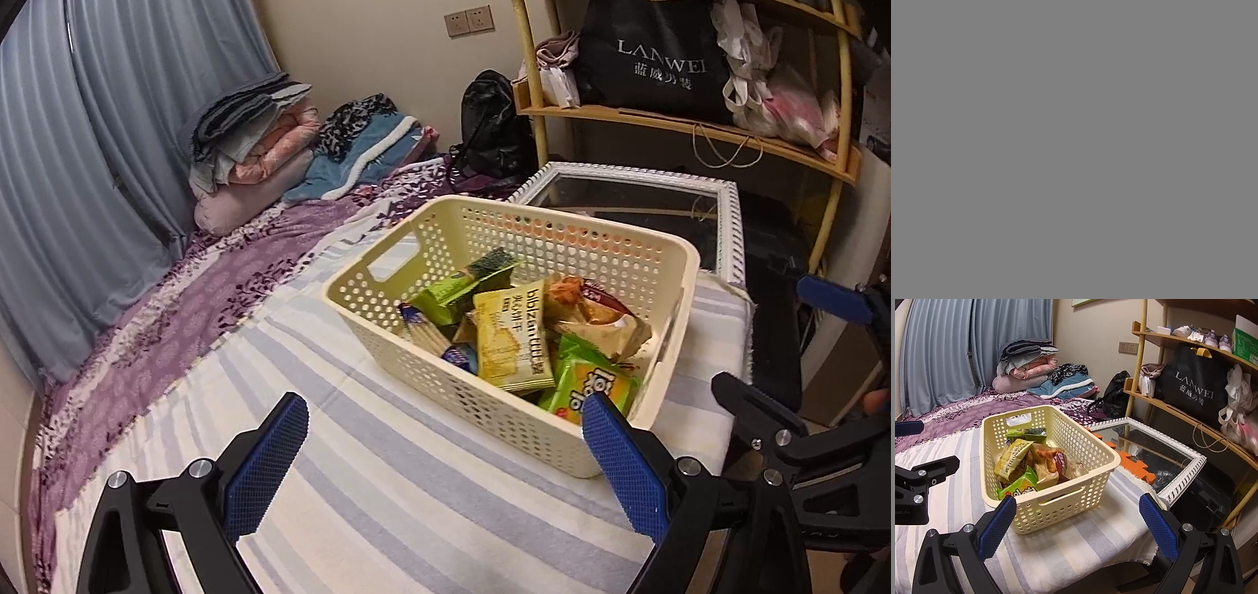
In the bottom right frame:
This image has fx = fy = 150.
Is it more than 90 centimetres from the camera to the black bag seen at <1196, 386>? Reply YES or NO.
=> NO
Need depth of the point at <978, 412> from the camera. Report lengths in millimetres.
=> The distance between the lens and the point at <978, 412> is 931 millimetres.
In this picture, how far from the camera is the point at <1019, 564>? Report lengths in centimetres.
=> The depth of the point at <1019, 564> is 15.7 centimetres.
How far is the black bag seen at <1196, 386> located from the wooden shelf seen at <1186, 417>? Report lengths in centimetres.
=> The distance separating the black bag seen at <1196, 386> and the wooden shelf seen at <1186, 417> is roughly 13.0 centimetres.
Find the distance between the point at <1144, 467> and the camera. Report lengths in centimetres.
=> From the lens, the point at <1144, 467> is about 36.5 centimetres away.
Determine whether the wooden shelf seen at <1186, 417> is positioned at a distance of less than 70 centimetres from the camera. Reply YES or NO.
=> YES
